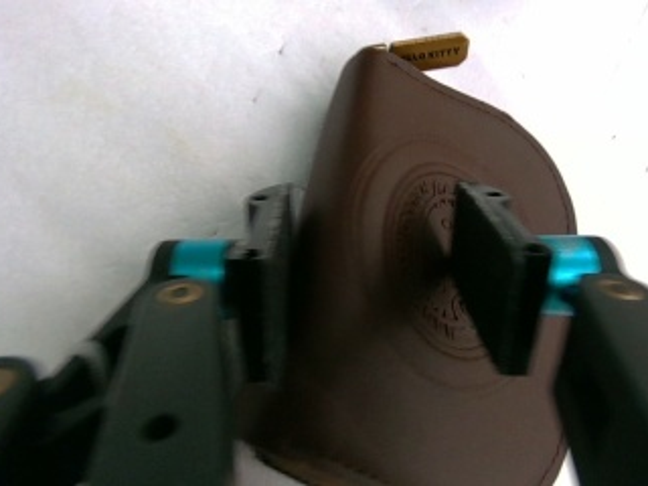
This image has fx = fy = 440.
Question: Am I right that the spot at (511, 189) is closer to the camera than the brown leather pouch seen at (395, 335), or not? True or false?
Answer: False

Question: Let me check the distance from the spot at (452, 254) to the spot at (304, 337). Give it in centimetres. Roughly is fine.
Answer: 4 centimeters

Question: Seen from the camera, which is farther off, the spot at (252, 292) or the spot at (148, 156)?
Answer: The spot at (148, 156)

